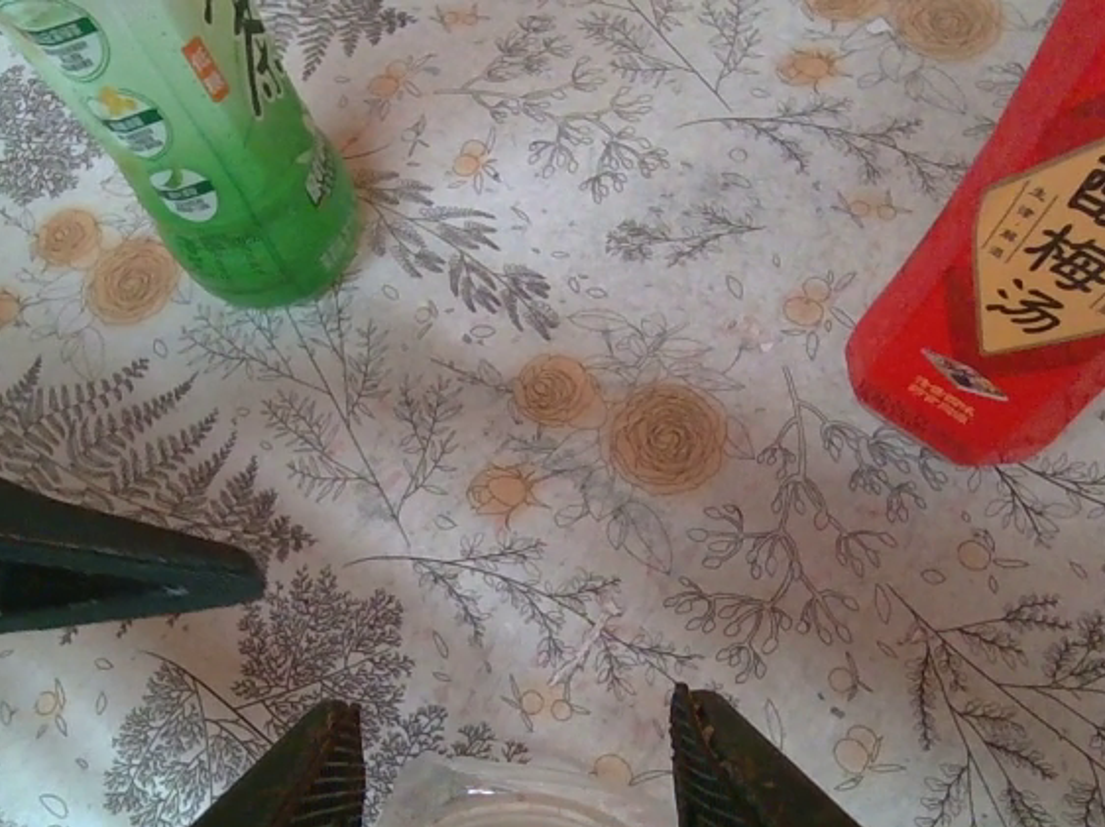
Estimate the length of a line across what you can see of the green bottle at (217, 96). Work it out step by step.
Real size ≈ 5.6 cm
Opposite edges: (122, 168), (276, 52)
Apparent size = sqrt((276 - 122)^2 + (168 - 52)^2) = 193 px
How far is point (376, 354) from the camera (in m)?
0.27
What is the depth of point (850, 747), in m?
0.21
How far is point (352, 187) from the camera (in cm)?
27.5
